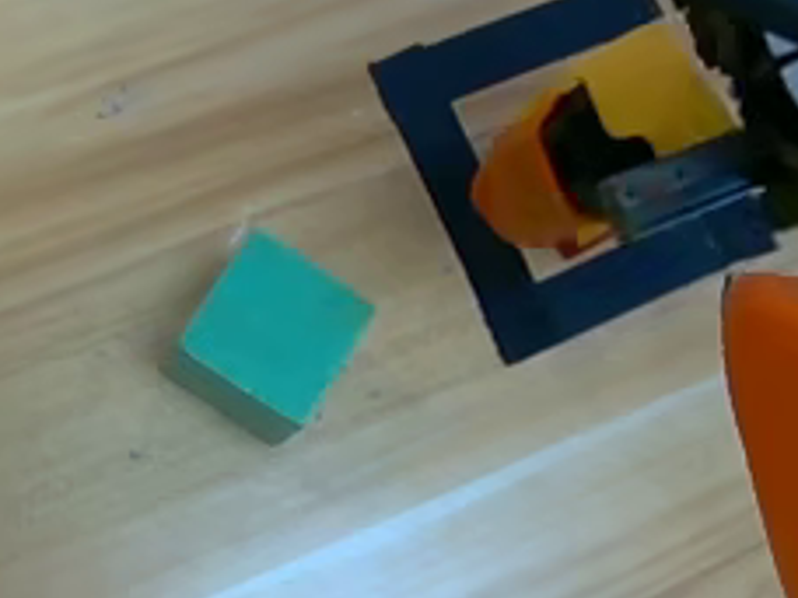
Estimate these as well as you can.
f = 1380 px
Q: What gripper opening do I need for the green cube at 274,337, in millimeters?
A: Somewhere near 41 mm.
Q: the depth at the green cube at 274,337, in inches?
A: It's roughly 14.3 in from the lens.
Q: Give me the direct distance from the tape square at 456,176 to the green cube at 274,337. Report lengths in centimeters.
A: 9.8 cm or so.
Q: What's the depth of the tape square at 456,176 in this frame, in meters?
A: It's 0.428 m away.
